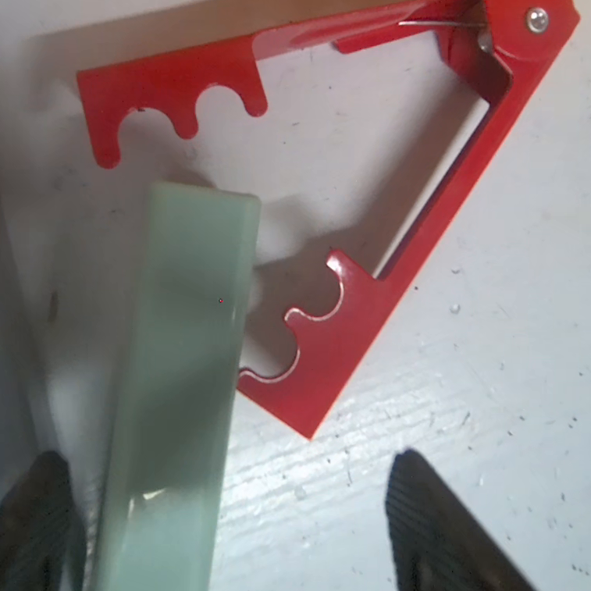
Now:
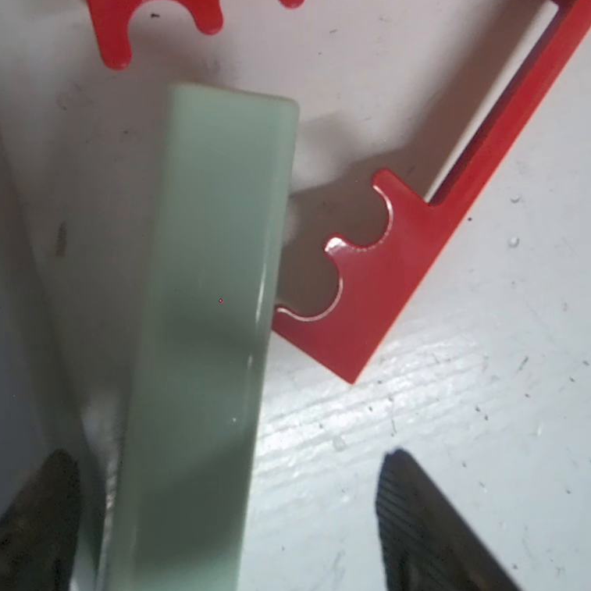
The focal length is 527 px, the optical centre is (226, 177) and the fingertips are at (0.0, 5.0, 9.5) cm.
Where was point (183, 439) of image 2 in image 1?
[158, 487]
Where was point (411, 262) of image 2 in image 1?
[361, 329]
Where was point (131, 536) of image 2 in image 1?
[110, 576]
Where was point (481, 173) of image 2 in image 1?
[423, 249]
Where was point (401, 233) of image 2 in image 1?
[351, 305]
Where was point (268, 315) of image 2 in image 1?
[233, 378]
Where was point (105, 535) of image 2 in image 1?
[86, 579]
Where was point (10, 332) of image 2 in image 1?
[9, 393]
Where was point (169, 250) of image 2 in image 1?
[146, 323]
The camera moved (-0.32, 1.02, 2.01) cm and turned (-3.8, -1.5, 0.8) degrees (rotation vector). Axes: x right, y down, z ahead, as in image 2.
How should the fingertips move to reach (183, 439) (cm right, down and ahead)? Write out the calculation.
In image 1: (158, 487)
Lens distortion: small
With the camera's turn undone = (158, 487) rotated by (3.8, 1.5, -0.8) degrees = (178, 442)
Shift in x = 178 − 183 = -5 px, too small to triangulate
Depth by eye ≈ 10.3 cm
Right of the camera ≈ -0.8 cm
Down from the camera ≈ 4.8 cm
From the fingertips = (right, down, depth) − fingertips = (-0.8, 4.8, 10.3) − (0.0, 5.0, 9.5) = (-0.8, -0.2, 0.8) cm
Between the fingers? maybe
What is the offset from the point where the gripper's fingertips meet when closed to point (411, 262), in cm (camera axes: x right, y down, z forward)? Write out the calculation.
In image 1: (361, 329)
Lens distortion: small
With the camera's turn undone = (361, 329) rotated by (3.8, 1.5, -0.8) degrees = (375, 291)
Shift in x = 375 − 411 = -36 px
Pixels from centre = 375 − 226 = 149 px
Depth = (focal length × move right − pixels from centre × move ahead) / shift = (527 × (-0.32) − 149 × 2.01) / (-36) = (-168.64 − 299.49) / (-36) = -468.13 / (-36) = 13.0 cm
Right of the camera = (x − centre x) × depth / focal length = (411 − 226) × 13.0 / 527 = 4.6 cm
Down from the camera = (y − centre y) × depth / focal length = (262 − 177) × 13.0 / 527 = 2.1 cm
From the fingertips = (right, down, depth) − fingertips = (4.6, 2.1, 13.0) − (0.0, 5.0, 9.5) = (4.6, -2.9, 3.5) cm
Between the fingers? no
